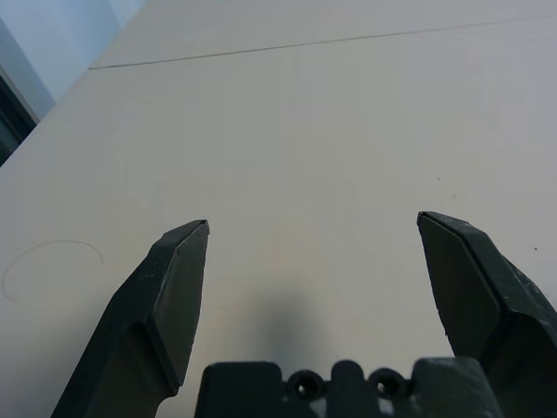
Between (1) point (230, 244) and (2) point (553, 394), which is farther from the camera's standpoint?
(1) point (230, 244)

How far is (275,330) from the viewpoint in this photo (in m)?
0.185

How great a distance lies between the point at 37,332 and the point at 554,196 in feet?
1.042

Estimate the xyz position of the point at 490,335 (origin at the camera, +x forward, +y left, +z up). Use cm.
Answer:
(7.8, -4.6, -2.7)

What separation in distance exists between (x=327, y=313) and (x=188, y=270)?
11.0 cm

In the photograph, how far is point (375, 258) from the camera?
21.2 centimetres

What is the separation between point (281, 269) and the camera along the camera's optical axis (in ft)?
0.699

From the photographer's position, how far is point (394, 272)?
0.670 feet

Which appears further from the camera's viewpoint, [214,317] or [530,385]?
[214,317]

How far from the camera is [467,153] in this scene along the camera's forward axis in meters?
0.274

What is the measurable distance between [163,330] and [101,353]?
1.4 cm

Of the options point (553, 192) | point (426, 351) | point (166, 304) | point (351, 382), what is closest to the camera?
point (351, 382)

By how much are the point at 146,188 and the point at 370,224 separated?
6.39 inches

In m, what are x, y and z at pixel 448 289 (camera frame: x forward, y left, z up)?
(0.099, -0.046, -0.022)

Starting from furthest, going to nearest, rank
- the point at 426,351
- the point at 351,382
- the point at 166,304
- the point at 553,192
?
the point at 553,192 > the point at 426,351 > the point at 166,304 > the point at 351,382

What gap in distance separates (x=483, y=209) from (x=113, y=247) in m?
0.235

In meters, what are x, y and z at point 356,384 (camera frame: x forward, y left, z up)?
(0.060, -0.013, -0.029)

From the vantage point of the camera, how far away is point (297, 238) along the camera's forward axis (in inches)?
9.00

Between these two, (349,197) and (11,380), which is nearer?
(11,380)

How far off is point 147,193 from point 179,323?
197 millimetres

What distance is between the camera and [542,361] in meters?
0.069

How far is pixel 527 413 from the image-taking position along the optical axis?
7.1 centimetres

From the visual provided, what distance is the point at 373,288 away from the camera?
19.8cm
